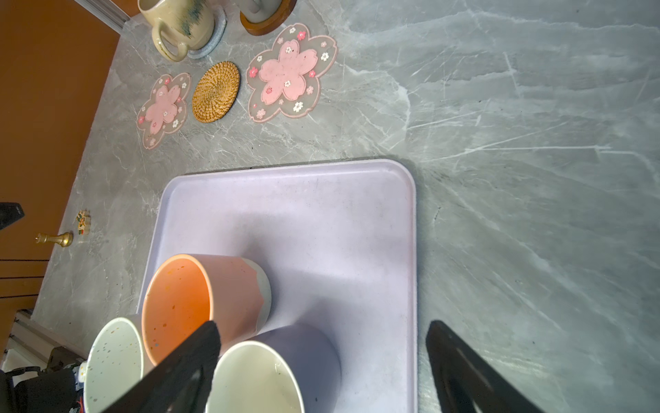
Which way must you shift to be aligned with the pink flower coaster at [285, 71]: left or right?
left
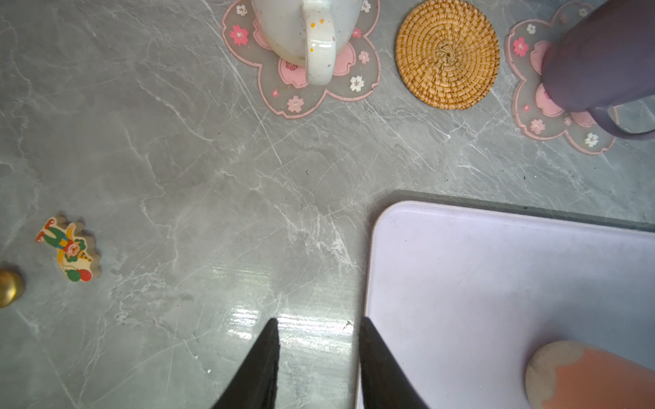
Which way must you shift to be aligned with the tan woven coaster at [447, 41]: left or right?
right
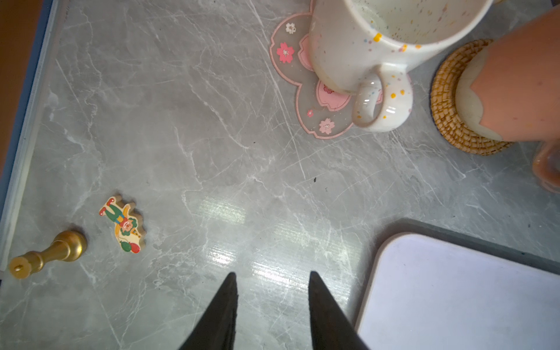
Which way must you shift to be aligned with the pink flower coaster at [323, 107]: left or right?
right
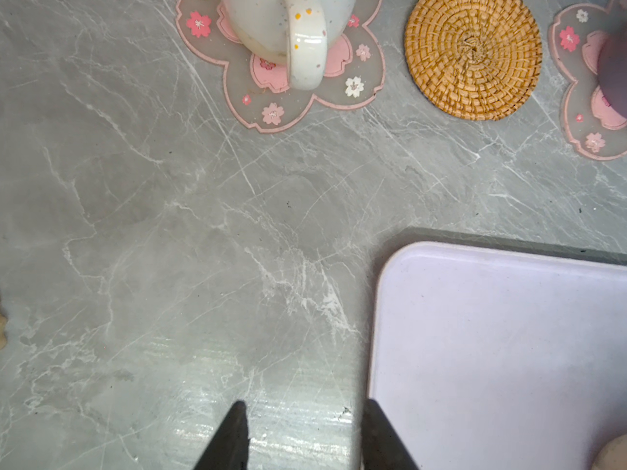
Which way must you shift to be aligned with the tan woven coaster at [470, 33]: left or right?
right
